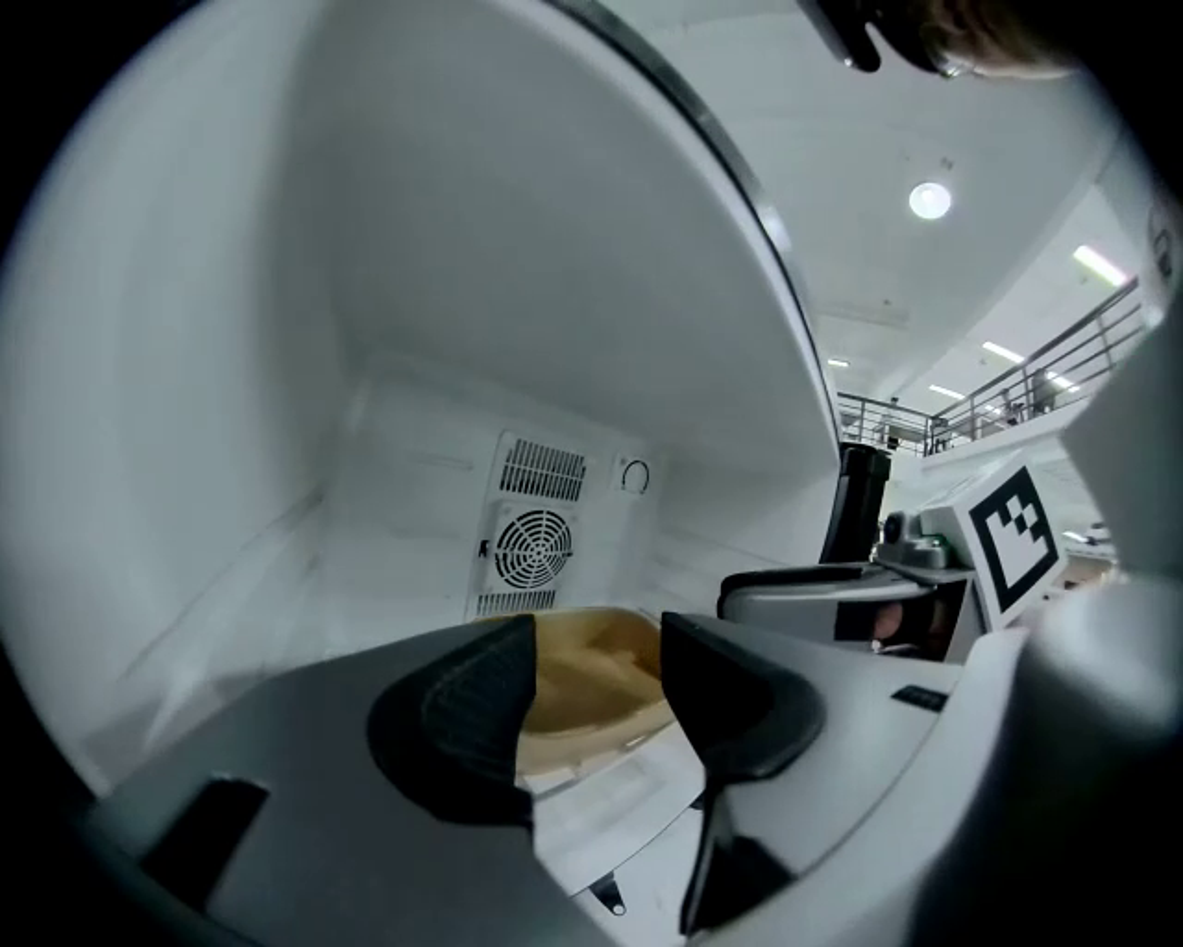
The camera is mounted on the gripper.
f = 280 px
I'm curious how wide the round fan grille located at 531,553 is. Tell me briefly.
Maybe 0.081 metres.
